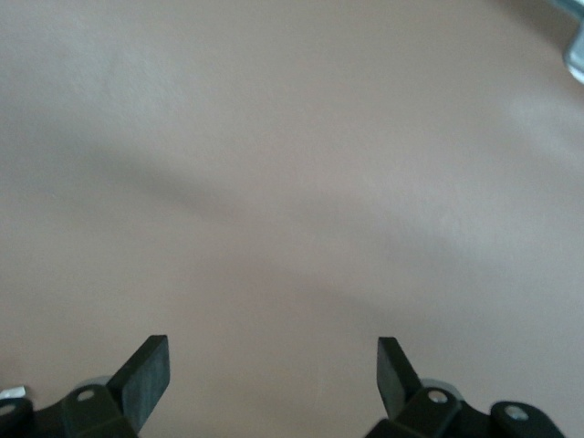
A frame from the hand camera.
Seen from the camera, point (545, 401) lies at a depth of forty-one centimetres.
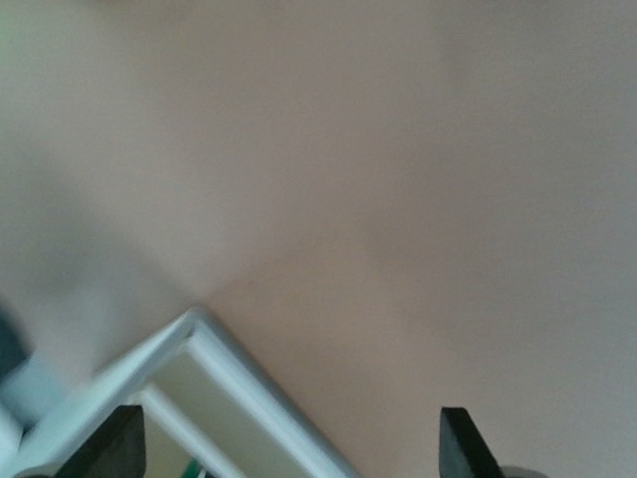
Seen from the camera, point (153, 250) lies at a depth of forty-six centimetres.
